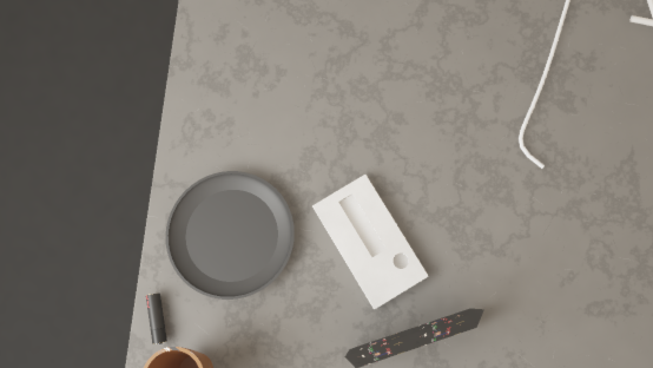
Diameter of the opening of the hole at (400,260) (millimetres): 16
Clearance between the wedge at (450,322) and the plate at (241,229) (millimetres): 104
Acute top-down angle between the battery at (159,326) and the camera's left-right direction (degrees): 80
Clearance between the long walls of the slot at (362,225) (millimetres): 17
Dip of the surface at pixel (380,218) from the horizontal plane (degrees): 0
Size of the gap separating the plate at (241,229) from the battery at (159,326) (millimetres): 27
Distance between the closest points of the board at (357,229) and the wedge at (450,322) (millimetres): 30
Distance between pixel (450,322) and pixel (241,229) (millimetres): 242
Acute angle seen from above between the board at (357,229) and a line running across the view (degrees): 60
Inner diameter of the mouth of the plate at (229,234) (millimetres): 128
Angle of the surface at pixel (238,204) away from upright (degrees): 90
